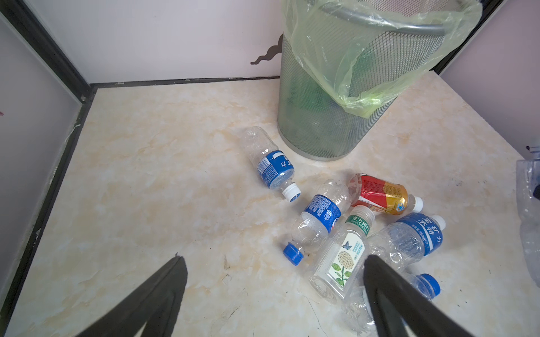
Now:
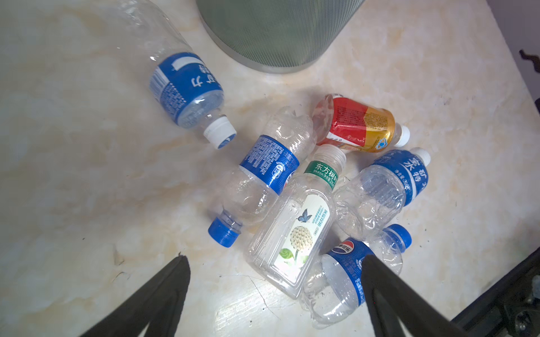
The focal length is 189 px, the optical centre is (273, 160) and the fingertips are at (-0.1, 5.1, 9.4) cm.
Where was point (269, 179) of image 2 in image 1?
[322, 219]
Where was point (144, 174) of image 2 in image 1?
[245, 215]
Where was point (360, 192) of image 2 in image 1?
[386, 238]
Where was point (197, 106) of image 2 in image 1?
[282, 176]
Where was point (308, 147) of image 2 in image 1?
[347, 205]
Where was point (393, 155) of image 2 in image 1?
[411, 215]
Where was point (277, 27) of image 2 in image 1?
[323, 137]
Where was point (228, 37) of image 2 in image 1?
[296, 142]
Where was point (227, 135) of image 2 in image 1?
[296, 193]
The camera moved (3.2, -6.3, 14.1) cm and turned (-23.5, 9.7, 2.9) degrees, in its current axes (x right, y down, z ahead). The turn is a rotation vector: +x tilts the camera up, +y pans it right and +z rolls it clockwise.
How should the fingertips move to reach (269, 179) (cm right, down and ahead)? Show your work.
In image 1: (322, 219)
Lens distortion: small, but non-square pixels can throw off triangulation
Depth by eye ≈ 18.9 cm
Right of the camera = (x − centre x) × depth / focal length = (269 − 273) × 18.9 / 189 = -0.4 cm
Down from the camera = (y − centre y) × depth / focal length = (179 − 160) × 18.9 / 189 = 1.9 cm
From the fingertips = (right, down, depth) − fingertips = (-0.4, 1.9, 18.9) − (-0.1, 5.1, 9.4) = (-0.3, -3.2, 9.5) cm
Between the fingers? no
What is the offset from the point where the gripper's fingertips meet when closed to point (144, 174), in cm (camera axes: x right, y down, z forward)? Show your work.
In image 1: (245, 215)
Lens distortion: small
Without the rotation = (245, 215) rotated by (23.5, -9.7, -2.9) degrees = (213, 138)
Shift in x = 213 − 144 = 69 px
Pixels from centre = 213 − 273 = -60 px
Depth = (focal length × move right − pixels from centre × move ahead) / shift = (189 × 3.2 − (-60) × 14.1) / 69 = (604.8 − (-846)) / 69 = 1450.8 / 69 = 21.0 cm
Right of the camera = (x − centre x) × depth / focal length = (144 − 273) × 21.0 / 189 = -14.3 cm
Down from the camera = (y − centre y) × depth / focal length = (174 − 160) × 21.0 / 189 = 1.6 cm
From the fingertips = (right, down, depth) − fingertips = (-14.3, 1.6, 21.0) − (-0.1, 5.1, 9.4) = (-14.2, -3.5, 11.6) cm
Between the fingers? no
